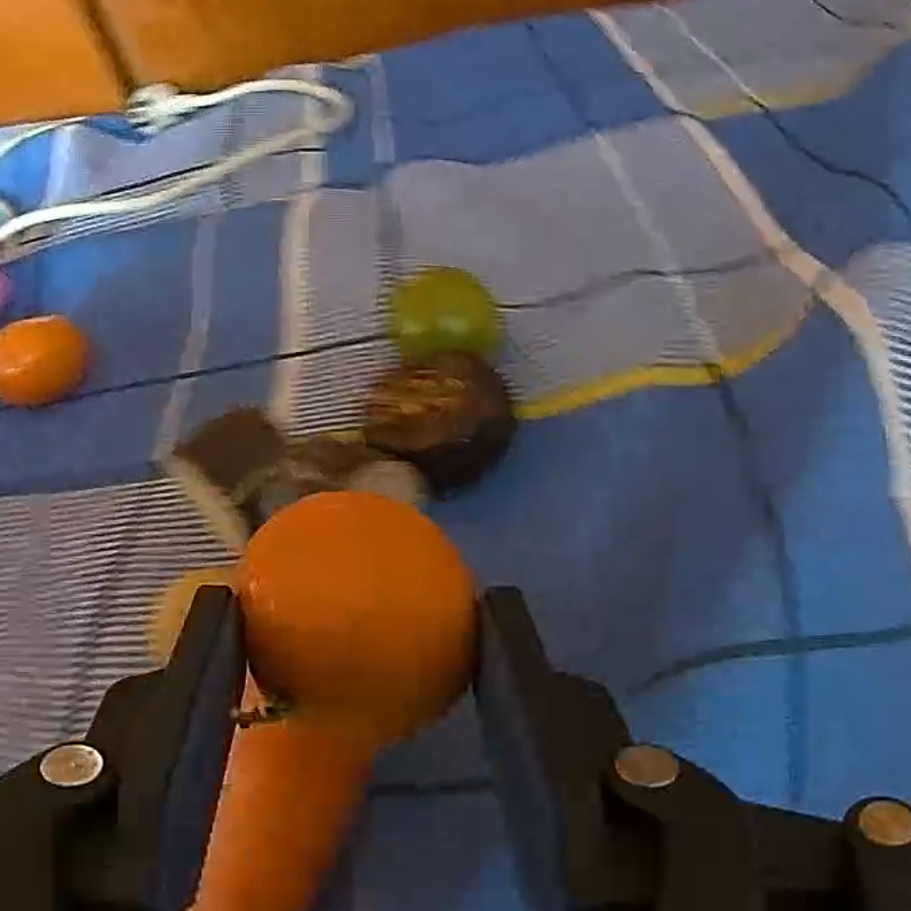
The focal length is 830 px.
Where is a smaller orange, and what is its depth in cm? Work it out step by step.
Location: (34, 362)
Endpoints: (34, 316), (34, 405)
Size in pixels = 405 - 316 = 89 px
Real size: about 3.3 cm
Distance = focal length * real size / size in pixels = 830 * 3.3 / 89 = 30.8 cm
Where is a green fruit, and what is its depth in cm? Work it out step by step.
Location: (437, 313)
Endpoints: (387, 314), (497, 312)
Size in pixels = sqrt((497 - 387)^2 + (314 - 312)^2) = 110 px
Real size: about 3.2 cm
Distance = focal length * real size / size in pixels = 830 * 3.2 / 110 = 24.1 cm
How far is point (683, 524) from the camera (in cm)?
17.8
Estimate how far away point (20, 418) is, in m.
0.296
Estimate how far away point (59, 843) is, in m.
0.065
